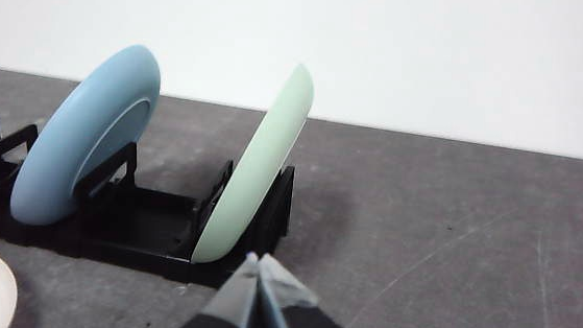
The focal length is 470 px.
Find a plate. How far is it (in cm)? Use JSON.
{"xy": [103, 115], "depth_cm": 37.9}
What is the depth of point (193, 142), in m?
0.69
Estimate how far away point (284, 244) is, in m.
0.48
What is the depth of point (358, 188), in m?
0.60
